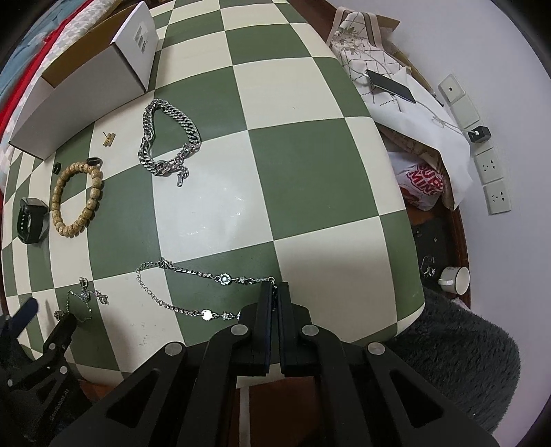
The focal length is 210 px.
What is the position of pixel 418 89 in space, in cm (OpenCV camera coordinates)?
(44.2, -44.2, 41.8)

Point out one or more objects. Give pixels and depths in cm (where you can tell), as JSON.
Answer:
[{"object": "flower-link bracelet", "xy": [193, 275]}, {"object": "white box", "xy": [86, 85]}, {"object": "counter", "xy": [310, 171], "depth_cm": 13.4}]

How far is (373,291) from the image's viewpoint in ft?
0.420

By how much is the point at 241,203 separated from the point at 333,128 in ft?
0.284

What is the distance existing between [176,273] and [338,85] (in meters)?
0.194

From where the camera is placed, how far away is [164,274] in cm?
12.5

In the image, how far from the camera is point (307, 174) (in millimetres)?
133

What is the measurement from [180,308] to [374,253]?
5.24 inches

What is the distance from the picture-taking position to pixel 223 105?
0.137m

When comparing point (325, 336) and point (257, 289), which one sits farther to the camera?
point (257, 289)

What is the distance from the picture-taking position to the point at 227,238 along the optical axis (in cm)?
12.8

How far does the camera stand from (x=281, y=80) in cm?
14.1

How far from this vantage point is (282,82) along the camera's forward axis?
0.461 ft

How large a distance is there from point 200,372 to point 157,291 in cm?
8.9

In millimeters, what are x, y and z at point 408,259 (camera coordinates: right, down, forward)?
(97, 19, 131)

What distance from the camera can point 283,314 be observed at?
0.089 meters
